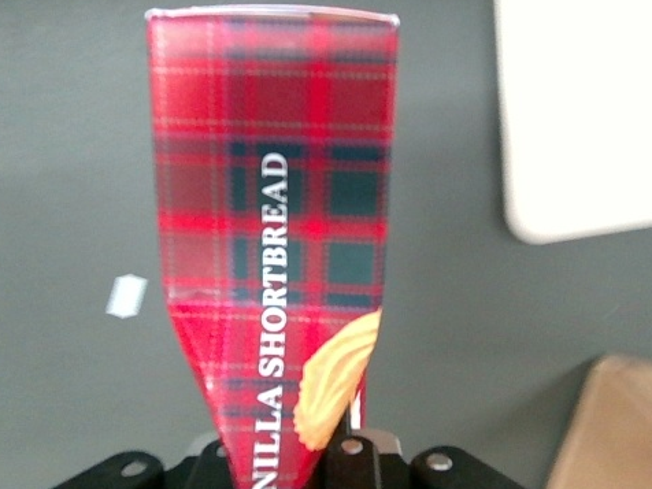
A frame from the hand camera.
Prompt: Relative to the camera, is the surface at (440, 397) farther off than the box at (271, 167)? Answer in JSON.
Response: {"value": true}

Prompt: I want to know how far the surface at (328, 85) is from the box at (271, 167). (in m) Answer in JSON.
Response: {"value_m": 0.016}

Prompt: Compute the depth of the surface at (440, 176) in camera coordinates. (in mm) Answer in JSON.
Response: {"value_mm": 452}

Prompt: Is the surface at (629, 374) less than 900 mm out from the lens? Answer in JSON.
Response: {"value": true}

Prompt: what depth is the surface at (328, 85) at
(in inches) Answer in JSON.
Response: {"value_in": 3.2}

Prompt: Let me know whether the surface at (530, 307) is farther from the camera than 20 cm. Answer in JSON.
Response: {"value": true}

